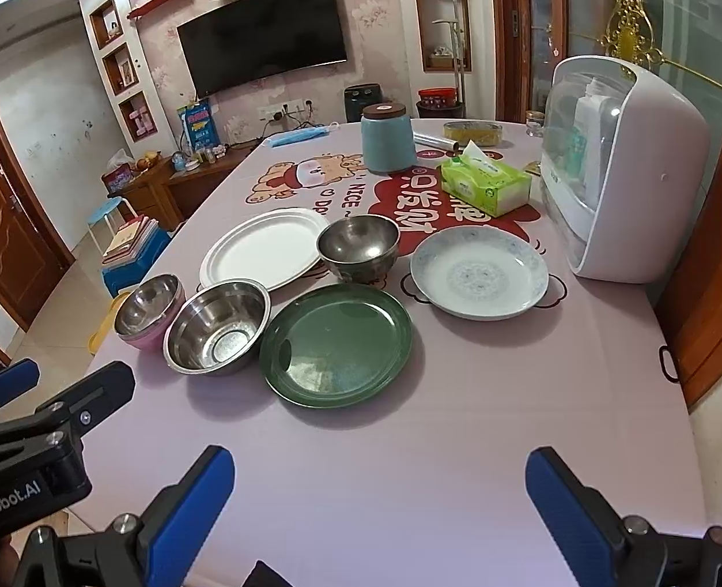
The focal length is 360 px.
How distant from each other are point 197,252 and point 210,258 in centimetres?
7.6

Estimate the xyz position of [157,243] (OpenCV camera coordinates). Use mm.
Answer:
(-906, -251, 1378)

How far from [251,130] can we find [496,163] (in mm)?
2297

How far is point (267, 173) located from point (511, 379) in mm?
758

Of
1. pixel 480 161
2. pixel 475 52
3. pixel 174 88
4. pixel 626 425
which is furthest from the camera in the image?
pixel 174 88

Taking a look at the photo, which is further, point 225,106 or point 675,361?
point 225,106

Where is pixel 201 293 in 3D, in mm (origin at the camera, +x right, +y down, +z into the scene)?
(-221, -6, 456)

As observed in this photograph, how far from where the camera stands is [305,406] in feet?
1.134

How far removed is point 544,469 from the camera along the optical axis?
86 mm

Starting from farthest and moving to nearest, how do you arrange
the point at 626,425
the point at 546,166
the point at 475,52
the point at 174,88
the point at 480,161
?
the point at 174,88 → the point at 475,52 → the point at 480,161 → the point at 546,166 → the point at 626,425

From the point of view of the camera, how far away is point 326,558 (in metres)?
0.242

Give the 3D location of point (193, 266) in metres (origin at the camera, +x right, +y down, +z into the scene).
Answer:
(-0.310, -0.059, 0.603)

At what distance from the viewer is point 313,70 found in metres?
1.985

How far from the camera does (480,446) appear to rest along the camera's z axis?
0.296m

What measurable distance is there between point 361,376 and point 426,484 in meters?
0.134

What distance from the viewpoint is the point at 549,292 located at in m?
0.420

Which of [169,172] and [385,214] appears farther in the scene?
[169,172]

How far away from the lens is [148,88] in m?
2.000

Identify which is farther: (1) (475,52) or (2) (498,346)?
(1) (475,52)

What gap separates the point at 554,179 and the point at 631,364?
0.278m

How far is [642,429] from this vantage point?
0.263 meters

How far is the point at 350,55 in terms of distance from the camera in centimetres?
189.1

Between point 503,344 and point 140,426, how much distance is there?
1.530ft
